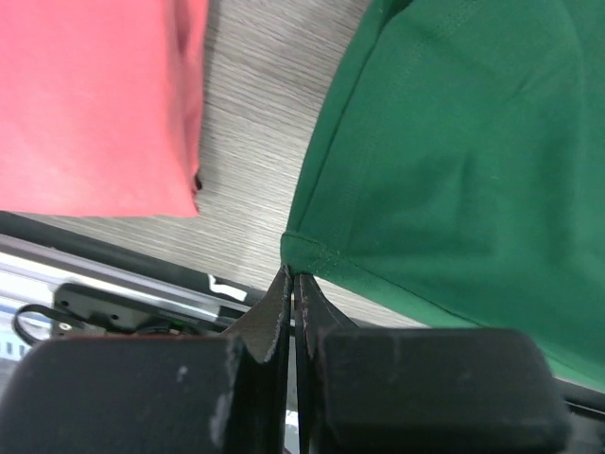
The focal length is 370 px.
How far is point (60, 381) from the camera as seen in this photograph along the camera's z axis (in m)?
0.031

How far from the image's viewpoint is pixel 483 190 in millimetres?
236

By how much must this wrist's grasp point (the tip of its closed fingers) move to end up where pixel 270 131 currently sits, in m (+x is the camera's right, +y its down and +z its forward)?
(-0.017, -0.080, 0.087)

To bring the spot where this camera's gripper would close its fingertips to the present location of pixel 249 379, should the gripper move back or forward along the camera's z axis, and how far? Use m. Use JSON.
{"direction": "back", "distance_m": 0.104}

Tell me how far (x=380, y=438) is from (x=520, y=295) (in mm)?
255

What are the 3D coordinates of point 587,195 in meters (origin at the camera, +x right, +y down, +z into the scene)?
(0.189, -0.022, 0.244)

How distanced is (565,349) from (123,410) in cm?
29.7

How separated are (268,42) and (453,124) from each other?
118mm

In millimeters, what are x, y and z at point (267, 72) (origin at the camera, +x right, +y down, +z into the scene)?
(-21, -92, 218)

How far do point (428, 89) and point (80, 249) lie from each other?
27.4cm

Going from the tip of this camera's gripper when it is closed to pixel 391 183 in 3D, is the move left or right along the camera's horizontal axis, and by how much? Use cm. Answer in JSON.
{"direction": "right", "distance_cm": 5.5}

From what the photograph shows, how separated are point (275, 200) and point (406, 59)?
12.2cm

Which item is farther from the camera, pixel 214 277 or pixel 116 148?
pixel 214 277

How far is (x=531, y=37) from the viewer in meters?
0.201

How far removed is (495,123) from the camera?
0.740ft

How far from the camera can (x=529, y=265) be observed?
0.246 m

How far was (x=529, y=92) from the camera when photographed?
21.9 centimetres

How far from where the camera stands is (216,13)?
0.201 metres

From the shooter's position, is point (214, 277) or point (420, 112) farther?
point (214, 277)

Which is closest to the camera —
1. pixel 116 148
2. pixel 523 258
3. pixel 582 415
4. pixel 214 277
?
pixel 116 148

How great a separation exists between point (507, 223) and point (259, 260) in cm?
17.7

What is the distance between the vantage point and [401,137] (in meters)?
0.213

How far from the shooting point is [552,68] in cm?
21.1

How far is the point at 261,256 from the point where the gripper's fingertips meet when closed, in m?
0.142

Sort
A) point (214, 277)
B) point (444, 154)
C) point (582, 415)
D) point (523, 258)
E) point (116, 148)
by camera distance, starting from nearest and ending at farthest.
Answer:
point (116, 148) < point (444, 154) < point (523, 258) < point (214, 277) < point (582, 415)

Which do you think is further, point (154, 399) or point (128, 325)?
point (128, 325)

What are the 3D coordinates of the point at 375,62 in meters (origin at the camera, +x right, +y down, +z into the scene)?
(0.038, -0.088, 0.196)
